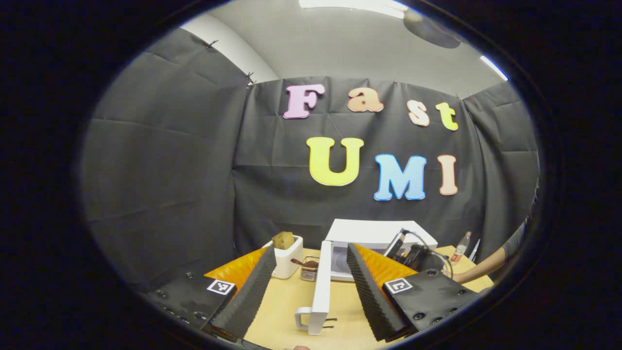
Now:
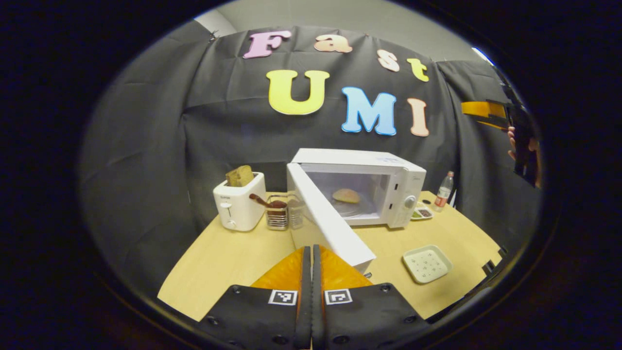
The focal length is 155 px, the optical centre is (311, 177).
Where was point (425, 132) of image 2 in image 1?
[454, 190]
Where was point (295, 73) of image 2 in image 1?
[332, 141]
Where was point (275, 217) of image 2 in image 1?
[308, 272]
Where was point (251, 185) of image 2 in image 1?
[292, 249]
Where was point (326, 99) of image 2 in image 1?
[361, 169]
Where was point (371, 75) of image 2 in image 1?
[402, 135]
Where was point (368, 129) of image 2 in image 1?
[399, 196]
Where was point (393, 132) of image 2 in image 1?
[423, 196]
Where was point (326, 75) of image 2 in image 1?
[361, 142]
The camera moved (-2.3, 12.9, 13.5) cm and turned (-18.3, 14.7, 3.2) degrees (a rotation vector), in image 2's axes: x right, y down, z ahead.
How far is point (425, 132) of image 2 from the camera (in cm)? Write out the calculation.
Match in image 1: (454, 190)
Lens distortion: too large to triangulate
Depth by eye ≈ 85.7 cm
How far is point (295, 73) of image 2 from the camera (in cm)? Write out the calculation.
Match in image 1: (332, 141)
Lens distortion: too large to triangulate
Depth by eye ≈ 69.5 cm
